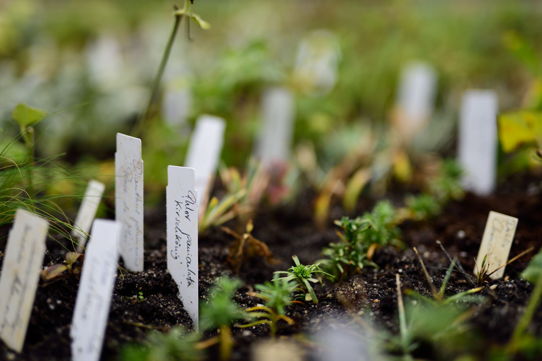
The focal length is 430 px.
Can you estimate how wide the sprout with narrow leaf @ <272, 303> actually is?
[1] 13 millimeters
[2] 55 millimeters
[3] 27 millimeters
[3] 27 millimeters
Hey, how wide's the tall green stem @ <158, 75>?
3 millimeters.
Estimate the distance between the camera and the yellow leaf @ <355, 188>.
[1] 784 millimeters
[2] 385 millimeters
[2] 385 millimeters
Distance, the yellow leaf @ <355, 188> to the sprout with narrow leaf @ <272, 303>?
[1] 95 millimeters
[2] 192 millimeters
[2] 192 millimeters
